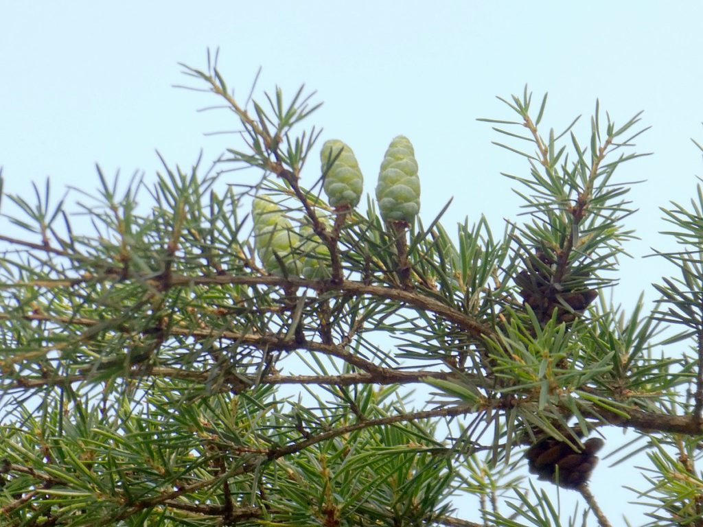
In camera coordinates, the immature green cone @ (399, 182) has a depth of 40.2 cm.
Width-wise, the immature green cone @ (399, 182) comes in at 1.3 cm.
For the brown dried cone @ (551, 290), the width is 2.6 cm.
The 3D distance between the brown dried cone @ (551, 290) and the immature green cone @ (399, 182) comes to 7.8 cm.
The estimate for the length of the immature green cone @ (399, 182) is 2.8 cm.
